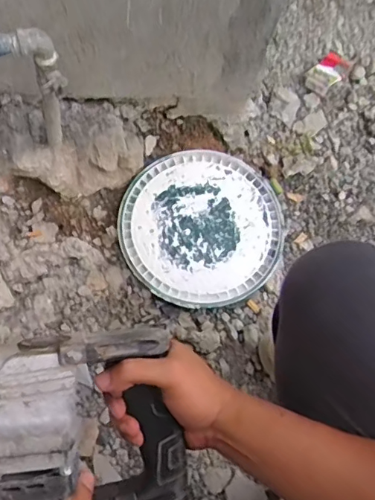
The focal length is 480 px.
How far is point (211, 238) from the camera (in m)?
0.886
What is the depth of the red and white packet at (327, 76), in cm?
101.7
